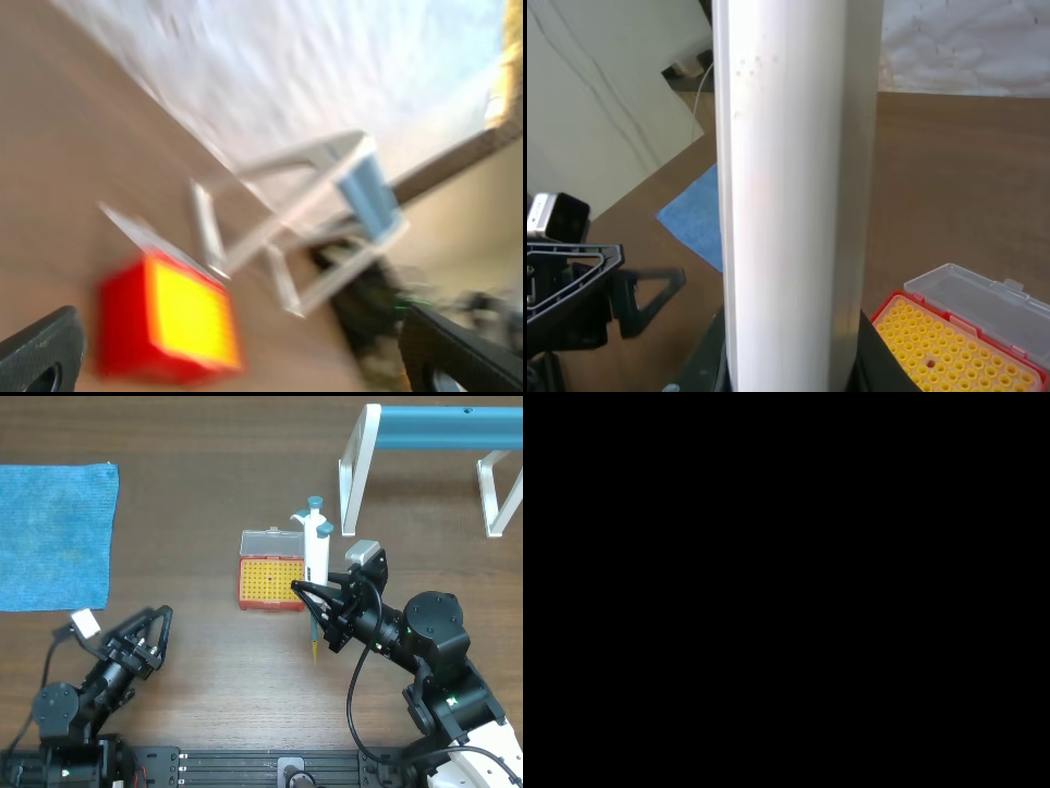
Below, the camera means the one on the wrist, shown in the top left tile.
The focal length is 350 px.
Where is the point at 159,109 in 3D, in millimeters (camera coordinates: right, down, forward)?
(-184, -156, 627)

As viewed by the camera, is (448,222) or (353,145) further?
(448,222)

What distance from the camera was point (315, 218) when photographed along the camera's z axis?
3.718 feet

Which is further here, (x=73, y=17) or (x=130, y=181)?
(x=73, y=17)

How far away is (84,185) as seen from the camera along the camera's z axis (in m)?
0.342

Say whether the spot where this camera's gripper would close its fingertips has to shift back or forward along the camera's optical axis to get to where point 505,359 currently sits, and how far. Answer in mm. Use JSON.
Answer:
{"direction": "back", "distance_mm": 28}

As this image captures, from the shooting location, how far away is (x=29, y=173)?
28.5 cm

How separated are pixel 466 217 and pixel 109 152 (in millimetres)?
1772

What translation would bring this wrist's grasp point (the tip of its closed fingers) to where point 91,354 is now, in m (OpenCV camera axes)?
(-0.121, 0.084, 0.160)

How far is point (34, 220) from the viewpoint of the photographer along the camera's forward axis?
26.7 cm

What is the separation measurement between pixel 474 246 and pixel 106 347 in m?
2.165

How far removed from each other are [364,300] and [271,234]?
0.946 meters

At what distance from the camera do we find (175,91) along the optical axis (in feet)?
2.103

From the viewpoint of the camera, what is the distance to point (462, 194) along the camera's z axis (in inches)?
62.61

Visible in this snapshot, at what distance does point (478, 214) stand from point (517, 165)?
12.21 inches

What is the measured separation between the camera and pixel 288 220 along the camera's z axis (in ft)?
1.617

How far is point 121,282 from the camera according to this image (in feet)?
0.932

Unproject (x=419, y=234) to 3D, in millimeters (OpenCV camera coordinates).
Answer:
(751, 185, 1745)

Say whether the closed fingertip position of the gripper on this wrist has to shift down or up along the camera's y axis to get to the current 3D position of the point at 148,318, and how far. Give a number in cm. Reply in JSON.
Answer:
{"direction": "down", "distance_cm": 5.4}

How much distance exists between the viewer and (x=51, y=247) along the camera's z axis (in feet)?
0.883

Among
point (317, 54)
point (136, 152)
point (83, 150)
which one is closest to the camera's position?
point (83, 150)

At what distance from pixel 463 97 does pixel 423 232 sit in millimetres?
932

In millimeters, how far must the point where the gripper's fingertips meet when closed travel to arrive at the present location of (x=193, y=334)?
208

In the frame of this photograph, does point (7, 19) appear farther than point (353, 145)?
No

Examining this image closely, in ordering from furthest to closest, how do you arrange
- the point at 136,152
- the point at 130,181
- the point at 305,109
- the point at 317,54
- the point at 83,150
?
the point at 305,109 > the point at 317,54 > the point at 136,152 > the point at 130,181 > the point at 83,150

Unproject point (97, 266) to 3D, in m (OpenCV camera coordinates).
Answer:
(-0.147, 0.063, 0.305)

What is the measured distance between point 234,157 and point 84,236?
21.11 inches
